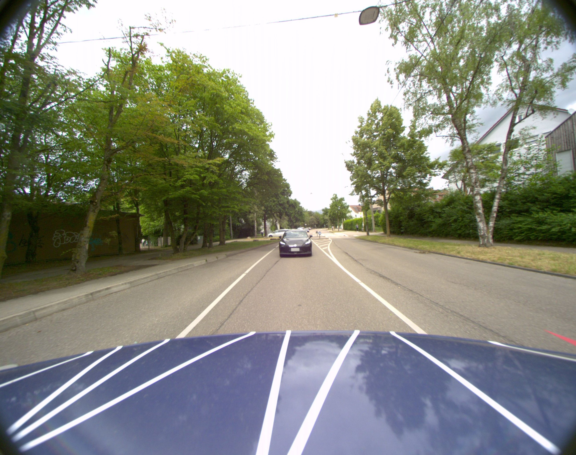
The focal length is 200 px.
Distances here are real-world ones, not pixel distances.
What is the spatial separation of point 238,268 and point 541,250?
13537 mm

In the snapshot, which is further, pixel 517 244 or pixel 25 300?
pixel 517 244

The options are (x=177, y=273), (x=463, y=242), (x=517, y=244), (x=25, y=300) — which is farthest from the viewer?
(x=463, y=242)

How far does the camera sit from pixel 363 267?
26.3 feet

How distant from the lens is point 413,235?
21.4m

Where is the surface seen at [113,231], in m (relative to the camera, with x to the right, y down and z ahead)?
(-15.48, 0.12, 17.77)

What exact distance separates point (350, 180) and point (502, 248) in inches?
581

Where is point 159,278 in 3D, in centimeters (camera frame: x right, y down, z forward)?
(-436, 163, 682)

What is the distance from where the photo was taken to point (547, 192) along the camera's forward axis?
9968 millimetres

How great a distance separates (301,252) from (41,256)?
16.8 m

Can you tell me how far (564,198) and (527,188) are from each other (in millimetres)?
2106

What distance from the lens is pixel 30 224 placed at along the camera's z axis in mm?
11097

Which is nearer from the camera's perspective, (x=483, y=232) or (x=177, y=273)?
(x=177, y=273)

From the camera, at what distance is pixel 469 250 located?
31.7 feet

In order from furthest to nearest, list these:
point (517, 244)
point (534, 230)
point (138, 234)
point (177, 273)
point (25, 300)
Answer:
point (138, 234) > point (517, 244) > point (534, 230) > point (177, 273) > point (25, 300)

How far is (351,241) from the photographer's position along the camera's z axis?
2151 centimetres

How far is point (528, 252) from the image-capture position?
826cm

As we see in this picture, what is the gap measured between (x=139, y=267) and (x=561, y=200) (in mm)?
20909

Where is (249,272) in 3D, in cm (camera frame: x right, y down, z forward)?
(-156, 167, 799)

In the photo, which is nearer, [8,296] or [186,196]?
[8,296]

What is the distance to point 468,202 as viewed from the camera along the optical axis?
14.4 m

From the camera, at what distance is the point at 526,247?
33.2 feet

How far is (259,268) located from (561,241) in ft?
45.4
